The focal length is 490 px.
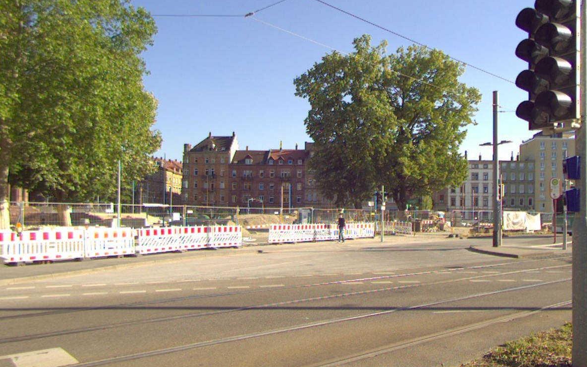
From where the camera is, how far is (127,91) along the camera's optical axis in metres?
30.1

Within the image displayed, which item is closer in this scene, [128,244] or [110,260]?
[110,260]

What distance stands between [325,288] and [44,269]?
7.66m

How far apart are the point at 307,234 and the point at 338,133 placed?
79.2 ft

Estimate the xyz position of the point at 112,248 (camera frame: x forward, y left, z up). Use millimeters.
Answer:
(18747, 6774, -2351)

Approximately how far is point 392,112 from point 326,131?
9.70 m

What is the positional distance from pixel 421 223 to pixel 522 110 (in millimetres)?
45992

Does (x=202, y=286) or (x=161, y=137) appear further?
(x=161, y=137)

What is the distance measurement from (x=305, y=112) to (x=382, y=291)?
52485 millimetres

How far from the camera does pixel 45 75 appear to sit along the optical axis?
88.9 feet

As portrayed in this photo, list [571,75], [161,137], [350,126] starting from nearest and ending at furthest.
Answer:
[571,75], [161,137], [350,126]

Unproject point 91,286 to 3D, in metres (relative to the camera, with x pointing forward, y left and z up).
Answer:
(10.12, 4.10, -2.01)

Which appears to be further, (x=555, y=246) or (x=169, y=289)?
(x=555, y=246)

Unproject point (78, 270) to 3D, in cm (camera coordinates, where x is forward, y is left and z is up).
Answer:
(1367, 587, -230)

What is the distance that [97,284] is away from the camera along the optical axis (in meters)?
10.5

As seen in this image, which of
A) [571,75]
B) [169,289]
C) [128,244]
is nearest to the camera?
[571,75]

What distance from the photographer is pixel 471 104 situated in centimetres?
5966

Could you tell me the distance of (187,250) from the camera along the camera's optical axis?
791 inches

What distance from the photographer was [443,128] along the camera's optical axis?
5193 centimetres

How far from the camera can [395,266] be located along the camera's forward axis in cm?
1338

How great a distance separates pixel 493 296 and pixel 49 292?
8.11m

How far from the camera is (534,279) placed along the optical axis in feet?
35.5

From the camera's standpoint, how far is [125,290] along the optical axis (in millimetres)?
9468
